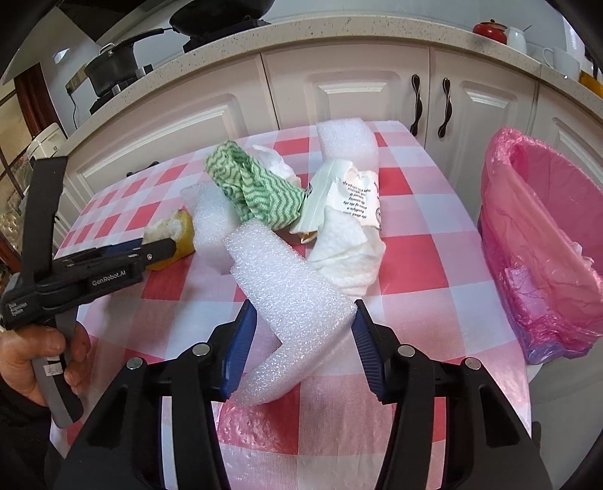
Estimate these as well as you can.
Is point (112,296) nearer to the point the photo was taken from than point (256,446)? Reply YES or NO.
NO
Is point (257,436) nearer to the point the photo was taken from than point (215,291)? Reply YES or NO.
YES
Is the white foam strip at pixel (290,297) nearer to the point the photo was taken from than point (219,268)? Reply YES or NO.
YES
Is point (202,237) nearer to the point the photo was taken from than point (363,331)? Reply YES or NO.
NO
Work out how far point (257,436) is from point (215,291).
12.2 cm
